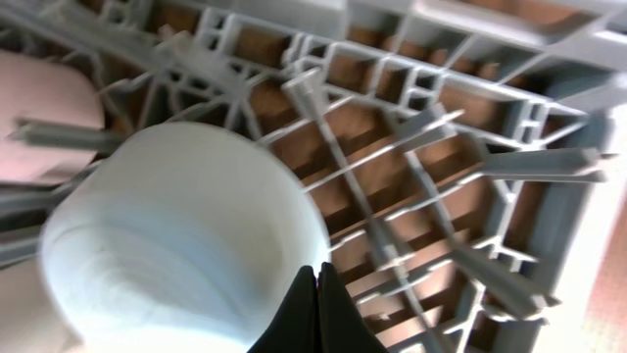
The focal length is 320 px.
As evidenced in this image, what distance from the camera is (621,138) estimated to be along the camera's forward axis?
0.16 m

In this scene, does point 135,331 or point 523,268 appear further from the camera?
point 523,268

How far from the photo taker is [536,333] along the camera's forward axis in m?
0.17

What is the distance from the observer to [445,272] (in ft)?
0.66

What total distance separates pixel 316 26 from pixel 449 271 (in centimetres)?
16.8

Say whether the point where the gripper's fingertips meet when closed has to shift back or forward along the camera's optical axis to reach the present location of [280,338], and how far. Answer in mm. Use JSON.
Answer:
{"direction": "back", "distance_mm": 39}

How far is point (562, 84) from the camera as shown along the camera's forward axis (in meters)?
0.17

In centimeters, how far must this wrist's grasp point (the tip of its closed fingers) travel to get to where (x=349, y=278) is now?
11.9

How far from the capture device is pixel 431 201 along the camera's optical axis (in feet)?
0.57

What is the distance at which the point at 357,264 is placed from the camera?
0.21m

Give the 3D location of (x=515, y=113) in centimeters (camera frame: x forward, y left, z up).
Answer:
(18.3, -11.9, 3.6)

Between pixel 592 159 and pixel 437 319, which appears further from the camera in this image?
pixel 437 319

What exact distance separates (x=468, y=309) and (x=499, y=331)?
0.04m

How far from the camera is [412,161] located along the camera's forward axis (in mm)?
185

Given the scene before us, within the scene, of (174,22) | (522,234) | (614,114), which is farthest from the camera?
(174,22)

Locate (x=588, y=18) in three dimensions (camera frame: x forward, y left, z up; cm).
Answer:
(11.9, -10.4, 5.9)

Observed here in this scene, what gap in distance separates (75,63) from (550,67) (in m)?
0.28

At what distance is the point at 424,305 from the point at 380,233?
98mm

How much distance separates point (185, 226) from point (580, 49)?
172 millimetres

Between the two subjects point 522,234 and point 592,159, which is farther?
point 522,234

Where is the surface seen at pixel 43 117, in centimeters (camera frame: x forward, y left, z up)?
(16.1, 13.6, 3.0)

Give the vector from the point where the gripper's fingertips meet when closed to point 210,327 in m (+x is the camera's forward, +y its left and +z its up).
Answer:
(0.009, 0.033, -0.015)

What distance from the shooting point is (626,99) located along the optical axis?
0.509ft

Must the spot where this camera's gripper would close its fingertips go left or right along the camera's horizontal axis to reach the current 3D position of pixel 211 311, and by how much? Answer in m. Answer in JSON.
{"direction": "left", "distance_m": 0.032}

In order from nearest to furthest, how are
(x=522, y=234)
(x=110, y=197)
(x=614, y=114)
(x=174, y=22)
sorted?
(x=110, y=197), (x=614, y=114), (x=522, y=234), (x=174, y=22)

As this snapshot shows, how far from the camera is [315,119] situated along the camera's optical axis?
185 millimetres

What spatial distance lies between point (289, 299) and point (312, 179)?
13.8 centimetres
